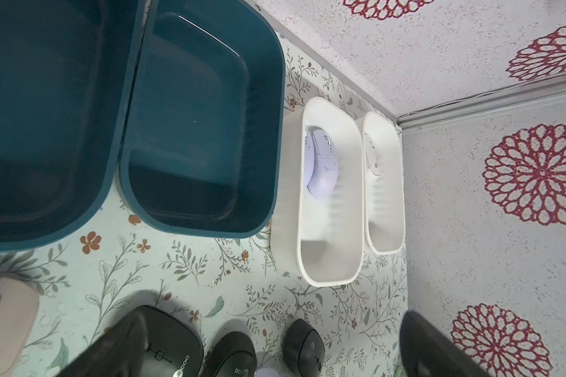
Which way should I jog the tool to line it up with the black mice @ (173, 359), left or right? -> To reach the black mice @ (173, 359), the hand has to go left.
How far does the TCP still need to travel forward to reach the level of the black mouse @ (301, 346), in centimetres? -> The remaining forward travel before the fingers are even with the black mouse @ (301, 346) is 16.2 cm.
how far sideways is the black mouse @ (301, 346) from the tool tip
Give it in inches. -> Centering the tool tip on the black mouse @ (301, 346) calls for a sideways translation of 1.4 in right.
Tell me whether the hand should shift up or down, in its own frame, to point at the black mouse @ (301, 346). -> To aim directly at the black mouse @ (301, 346), the end effector must shift, in its own frame, down.
